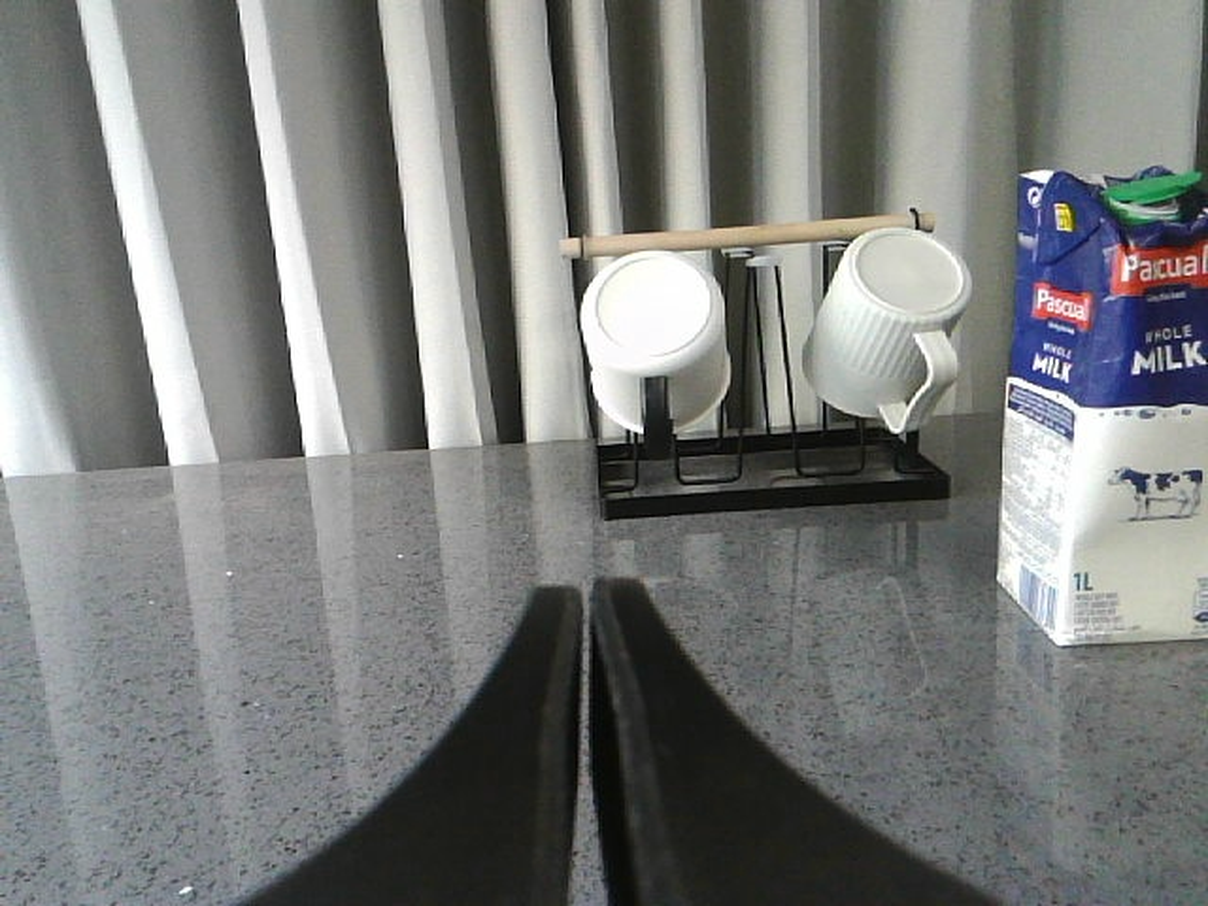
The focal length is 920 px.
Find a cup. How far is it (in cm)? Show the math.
Position in the image: (878, 348)
Edge pixels: (857, 415), (931, 237)
Apparent span = √((931 − 857)² + (415 − 237)²) = 193 px
Actual span ≈ 11.9 cm
Depth = focal length × actual span ÷ apparent span = 920 × 11.9 ÷ 193 = 56.7 cm
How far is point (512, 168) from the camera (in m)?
0.738
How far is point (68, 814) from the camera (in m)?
0.348
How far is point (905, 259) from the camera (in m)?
0.544
